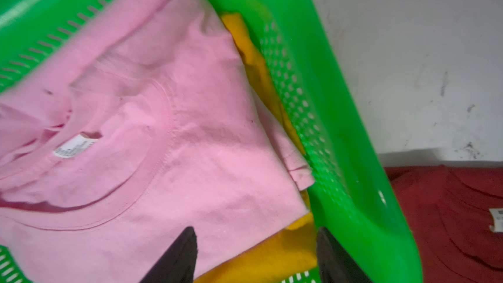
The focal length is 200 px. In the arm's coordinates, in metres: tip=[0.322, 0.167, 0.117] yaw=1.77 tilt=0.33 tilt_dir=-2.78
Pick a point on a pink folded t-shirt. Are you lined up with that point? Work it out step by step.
Pink folded t-shirt: pixel (156, 134)
Going straight down, the gripper lands at: (261, 181)
Gap right in the picture: about -0.084 m
Gap up in the picture: about 0.034 m
Picture right, in the arm's axes = (cos(yaw), sin(yaw)) = (cos(1.77), sin(1.77)) = (-0.198, 0.980)
Picture up, in the arm's axes = (-sin(yaw), cos(yaw)) = (-0.980, -0.198)
Move = gap right * picture right + gap up * picture up = -0.084 * (-0.198, 0.980) + 0.034 * (-0.980, -0.198) = (-0.017, -0.089) m
Target = tip + move = (0.322, 0.167) + (-0.017, -0.089) = (0.305, 0.078) m
Distance to move = sqrt((-0.017)^2 + (-0.089)^2) = 0.091 m
Lined up (within 0.02 m)? 0.091 >= 0.02, so no
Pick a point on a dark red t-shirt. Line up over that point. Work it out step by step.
Dark red t-shirt: pixel (466, 224)
Going straight down, the gripper lands at: (261, 181)
Gap right in the picture: about 0.197 m
Gap up in the picture: about -0.051 m
Picture right, in the arm's axes = (cos(yaw), sin(yaw)) = (cos(1.77), sin(1.77)) = (-0.198, 0.980)
Picture up, in the arm's axes = (-sin(yaw), cos(yaw)) = (-0.980, -0.198)
Move = gap right * picture right + gap up * picture up = 0.197 * (-0.198, 0.980) + (-0.051) * (-0.980, -0.198) = (0.011, 0.203) m
Target = tip + move = (0.322, 0.167) + (0.011, 0.203) = (0.333, 0.370) m
Distance to move = sqrt(0.011^2 + 0.203^2) = 0.203 m
Lined up before the move (within 0.02 m)? 0.203 >= 0.02, so no
